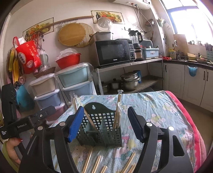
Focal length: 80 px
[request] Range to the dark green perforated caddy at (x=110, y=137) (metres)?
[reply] ~0.225 meters.
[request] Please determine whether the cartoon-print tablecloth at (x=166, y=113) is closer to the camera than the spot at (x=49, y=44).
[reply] Yes.
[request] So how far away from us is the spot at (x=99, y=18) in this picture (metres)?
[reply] ~0.935 meters.
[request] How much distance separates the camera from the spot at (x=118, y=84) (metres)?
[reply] ~1.115 meters.
